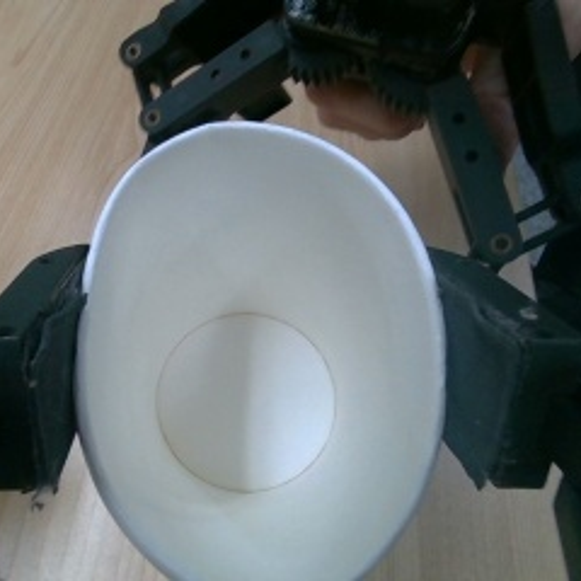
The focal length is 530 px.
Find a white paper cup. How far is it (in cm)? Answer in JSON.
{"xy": [262, 361], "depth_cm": 11.7}
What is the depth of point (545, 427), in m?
0.071
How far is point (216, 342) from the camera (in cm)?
11.9
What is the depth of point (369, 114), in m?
0.172
